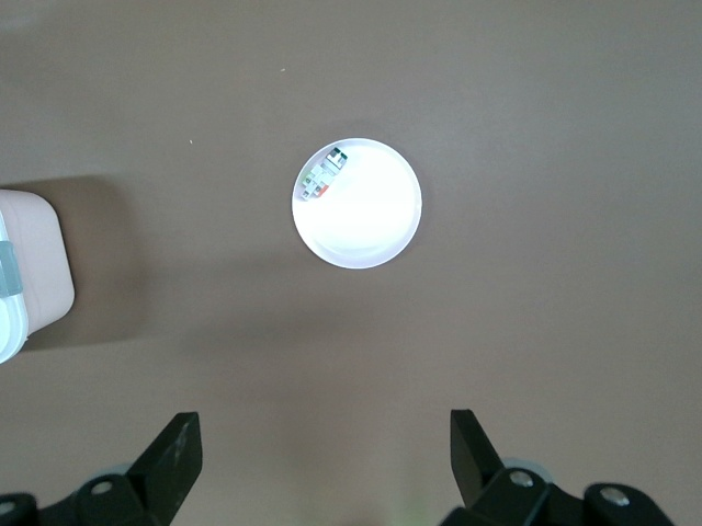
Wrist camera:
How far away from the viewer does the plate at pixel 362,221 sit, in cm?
62.2cm.
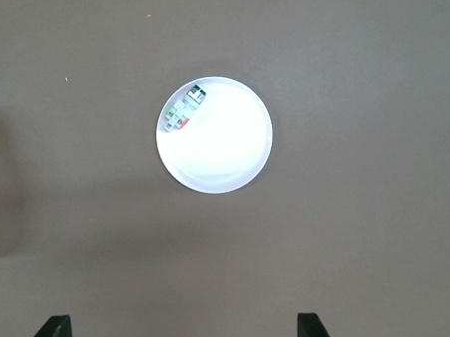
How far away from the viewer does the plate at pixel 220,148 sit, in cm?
62.5cm.
